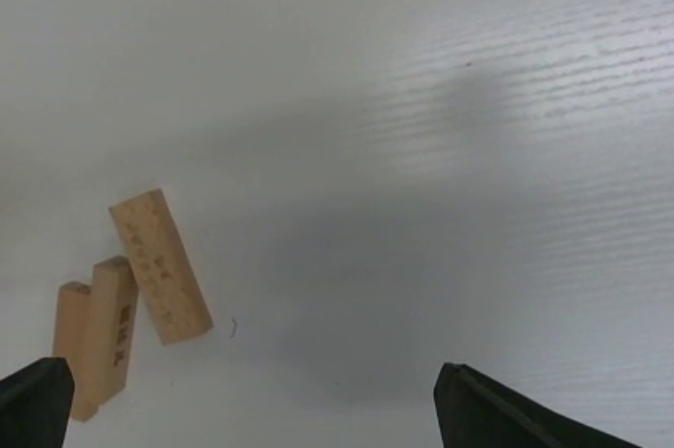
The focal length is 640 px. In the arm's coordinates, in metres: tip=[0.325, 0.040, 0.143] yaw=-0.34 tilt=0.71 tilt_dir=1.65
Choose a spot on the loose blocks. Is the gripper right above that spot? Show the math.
Loose blocks: pixel (132, 302)
Spot straight below the gripper: (364, 260)
Offset right in the image: about -0.118 m
Offset up in the image: about -0.027 m
Image right, in the arm's axes = (cos(yaw), sin(yaw)) = (cos(-0.34), sin(-0.34)) = (0.943, -0.333)
Image up, in the arm's axes = (-sin(yaw), cos(yaw)) = (0.333, 0.943)
Move = offset right * image right + offset up * image up = -0.118 * (0.943, -0.333) + (-0.027) * (0.333, 0.943) = (-0.120, 0.014) m
New position = tip + move = (0.325, 0.040) + (-0.120, 0.014) = (0.205, 0.054) m
Distance to move = sqrt((-0.120)^2 + 0.014^2) = 0.121 m
Lined up (within 0.02 m)? 0.121 >= 0.02, so no
